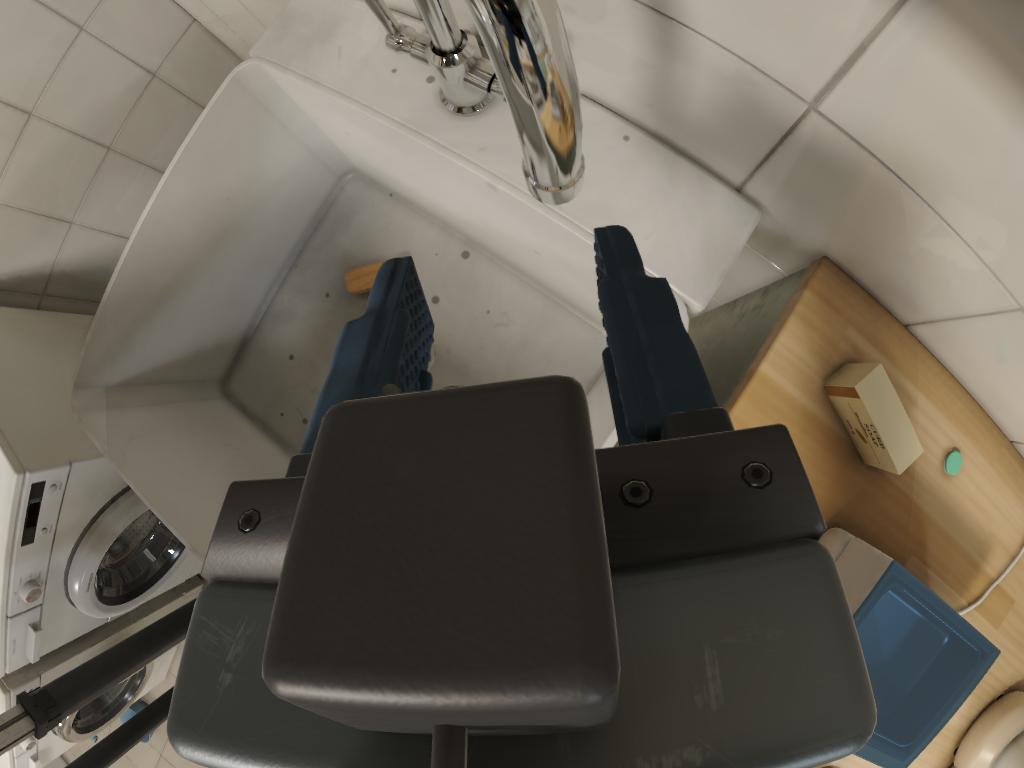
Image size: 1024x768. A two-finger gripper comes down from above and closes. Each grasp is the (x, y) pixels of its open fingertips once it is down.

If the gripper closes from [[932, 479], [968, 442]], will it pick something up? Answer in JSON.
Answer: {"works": true}

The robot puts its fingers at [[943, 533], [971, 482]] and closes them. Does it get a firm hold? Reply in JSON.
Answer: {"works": false, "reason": "misses"}

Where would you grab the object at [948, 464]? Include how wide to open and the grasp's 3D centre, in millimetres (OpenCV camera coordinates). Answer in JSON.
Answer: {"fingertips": [[936, 488], [962, 435]], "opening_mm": 60, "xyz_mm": [425, 76, 372]}

